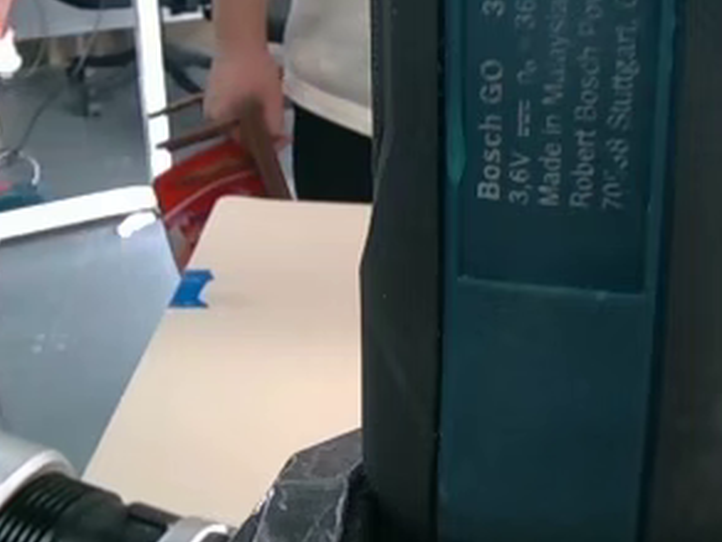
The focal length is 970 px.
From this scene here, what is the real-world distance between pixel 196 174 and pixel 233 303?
1.246ft

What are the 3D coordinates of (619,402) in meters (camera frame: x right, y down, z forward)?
(0.017, 0.009, 0.062)

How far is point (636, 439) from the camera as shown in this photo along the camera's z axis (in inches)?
2.46

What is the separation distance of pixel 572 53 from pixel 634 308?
0.016 meters

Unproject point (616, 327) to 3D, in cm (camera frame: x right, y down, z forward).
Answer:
(1.6, 0.4, 6.1)

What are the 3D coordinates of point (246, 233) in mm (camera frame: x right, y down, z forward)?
(-70, -22, 633)

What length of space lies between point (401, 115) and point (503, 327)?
0.051ft

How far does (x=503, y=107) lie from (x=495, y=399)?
1.9 cm

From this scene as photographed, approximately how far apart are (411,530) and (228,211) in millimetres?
618

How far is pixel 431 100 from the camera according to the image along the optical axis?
64 millimetres

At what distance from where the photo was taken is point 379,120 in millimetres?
68

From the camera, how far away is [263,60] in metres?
0.908

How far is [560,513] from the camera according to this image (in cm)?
6.5

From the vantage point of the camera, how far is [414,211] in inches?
2.60

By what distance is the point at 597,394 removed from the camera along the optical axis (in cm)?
6.3

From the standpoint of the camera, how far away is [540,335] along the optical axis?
6.4 cm

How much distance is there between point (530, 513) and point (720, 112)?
1.17 inches

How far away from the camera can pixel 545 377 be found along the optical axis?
6.4cm
